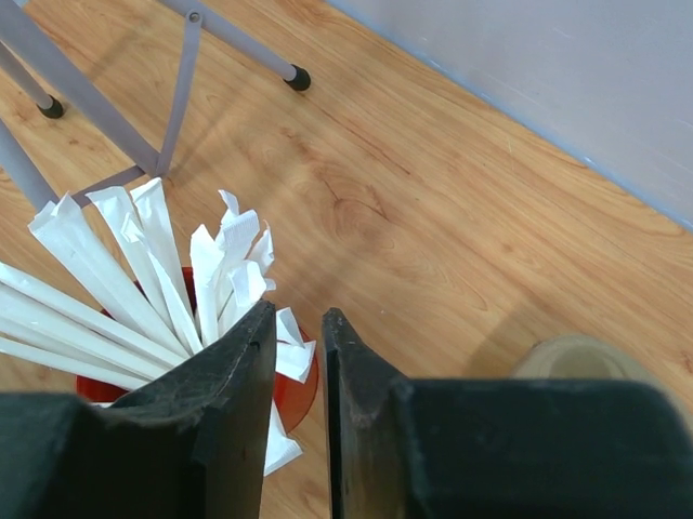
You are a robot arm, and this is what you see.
I need the actual distance from point (668,225) to point (386,93), not the on-screen one. No need to be exact.
Answer:
They're about 10 inches apart.
What is the distance between point (172,140) and point (318,124), measured point to point? No need to be exact.
Answer:
The distance is about 5 inches.
Tell me the distance between the camera and point (386,93). No need to be exact.
Answer:
Looks like 17 inches.
Tell me the depth offset from point (102,371) to point (252,112). No need to be exact.
Answer:
Around 8 inches deeper.
